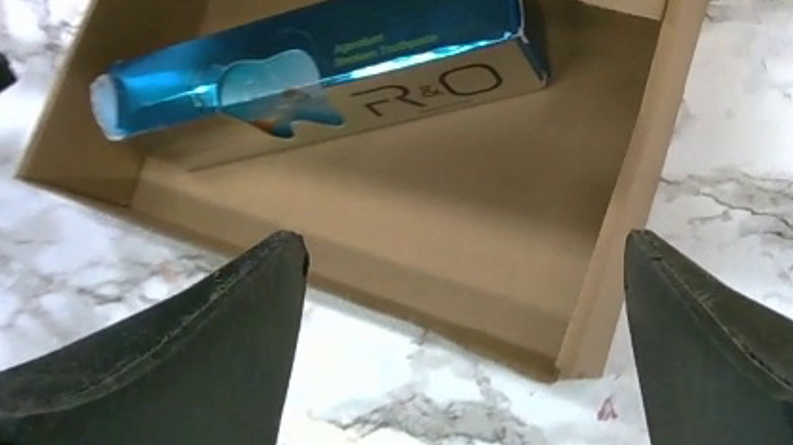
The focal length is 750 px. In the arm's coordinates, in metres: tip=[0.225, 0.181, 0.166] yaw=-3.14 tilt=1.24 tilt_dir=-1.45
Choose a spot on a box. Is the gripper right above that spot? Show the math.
Box: at (442, 40)
Going straight down, the gripper lands at: (577, 314)
Offset right in the image ≈ -0.047 m
Offset up in the image ≈ 0.105 m
Image right, in the arm's axes = (cos(yaw), sin(yaw)) = (cos(-3.14), sin(-3.14)) = (-1.000, -0.002)
Image up, in the arm's axes = (-sin(yaw), cos(yaw)) = (0.002, -1.000)
Move = offset right × image right + offset up × image up = -0.047 × (-1.000, -0.002) + 0.105 × (0.002, -1.000) = (0.047, -0.105) m
Goal = tip + move = (0.225, 0.181) + (0.047, -0.105) = (0.272, 0.076) m
Distance to move = √(0.047² + (-0.105)²) = 0.115 m
Lined up (within 0.02 m)? 0.115 ≥ 0.02, so no
